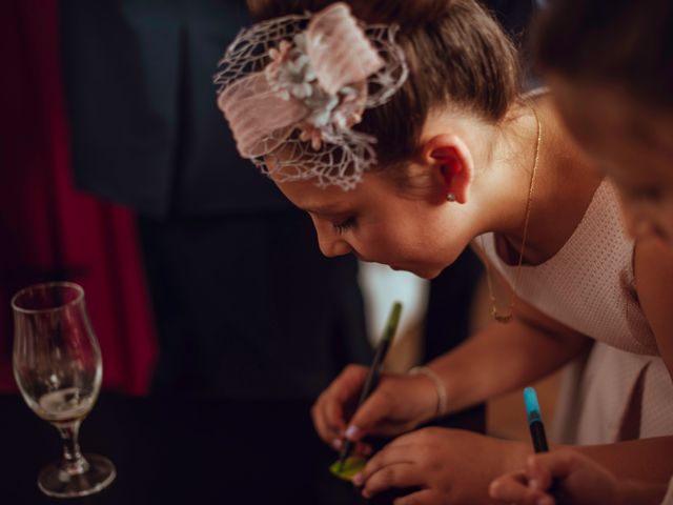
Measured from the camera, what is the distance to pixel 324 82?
33.0 inches

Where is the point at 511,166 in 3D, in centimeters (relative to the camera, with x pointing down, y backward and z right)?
(-10, -102, 20)

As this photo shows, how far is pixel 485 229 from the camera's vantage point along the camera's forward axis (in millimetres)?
1055

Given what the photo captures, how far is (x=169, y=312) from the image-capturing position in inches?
76.1

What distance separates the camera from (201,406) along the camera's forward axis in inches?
42.9

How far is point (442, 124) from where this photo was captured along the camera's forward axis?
2.98ft

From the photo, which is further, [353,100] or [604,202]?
[604,202]

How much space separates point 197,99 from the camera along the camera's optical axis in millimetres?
1620

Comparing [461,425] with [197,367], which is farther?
[197,367]

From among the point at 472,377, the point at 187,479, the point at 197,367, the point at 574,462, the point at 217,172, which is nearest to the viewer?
the point at 574,462

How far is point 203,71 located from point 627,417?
2.98 ft

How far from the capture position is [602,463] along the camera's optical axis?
37.2 inches

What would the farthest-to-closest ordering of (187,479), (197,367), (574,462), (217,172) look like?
1. (197,367)
2. (217,172)
3. (187,479)
4. (574,462)

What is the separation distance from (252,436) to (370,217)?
0.29 metres

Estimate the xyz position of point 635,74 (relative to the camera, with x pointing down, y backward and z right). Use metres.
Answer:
(-0.10, -0.54, 0.18)

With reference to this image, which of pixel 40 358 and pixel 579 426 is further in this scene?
pixel 579 426

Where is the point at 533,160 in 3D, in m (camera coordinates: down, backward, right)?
(-0.11, -1.05, 0.23)

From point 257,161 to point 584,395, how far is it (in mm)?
605

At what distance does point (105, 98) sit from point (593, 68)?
1.23 meters

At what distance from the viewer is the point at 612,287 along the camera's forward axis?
1.06m

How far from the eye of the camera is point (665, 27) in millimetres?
523

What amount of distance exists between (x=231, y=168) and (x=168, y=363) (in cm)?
50

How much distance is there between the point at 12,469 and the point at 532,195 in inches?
26.0
